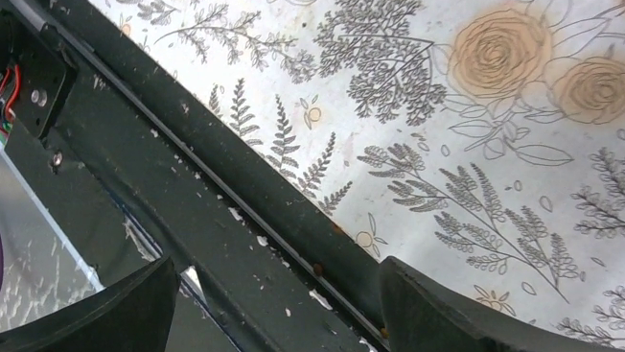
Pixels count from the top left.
Query: how far left-right is the floral cloth located at (x=458, y=105) relative to the hand
(Unit: centimeters) No need to be exact.
Result: 8 cm right.
Query: Along the gripper's pointing direction, how far is the fingertip plane from the floral cloth located at (x=458, y=105) (centimeters)? No need to be exact.
Result: About 8 cm.
